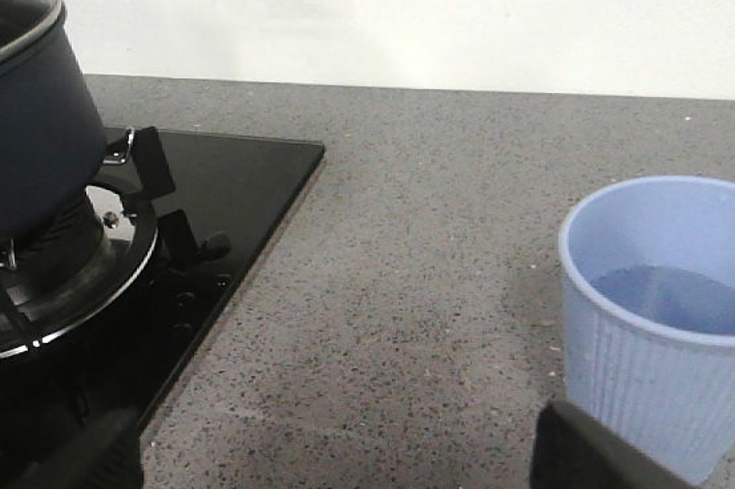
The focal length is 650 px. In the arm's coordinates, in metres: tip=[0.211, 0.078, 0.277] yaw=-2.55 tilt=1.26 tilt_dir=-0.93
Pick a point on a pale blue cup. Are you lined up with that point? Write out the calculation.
Pale blue cup: pixel (665, 356)
Where the gripper would land if it went straight down: below the image
Offset right in the image ≈ 0.086 m
Offset up in the image ≈ 0.062 m
Image right, in the arm's axes = (cos(yaw), sin(yaw)) = (cos(-2.55), sin(-2.55)) = (-0.830, -0.558)
Image up, in the arm's axes = (-sin(yaw), cos(yaw)) = (0.558, -0.830)
Move = offset right * image right + offset up * image up = 0.086 * (-0.830, -0.558) + 0.062 * (0.558, -0.830) = (-0.037, -0.099) m
New position = tip + move = (0.211, 0.078) + (-0.037, -0.099) = (0.174, -0.021) m
Distance to move = sqrt((-0.037)^2 + (-0.099)^2) = 0.106 m
Lined up (within 0.02 m)? 0.106 >= 0.02, so no
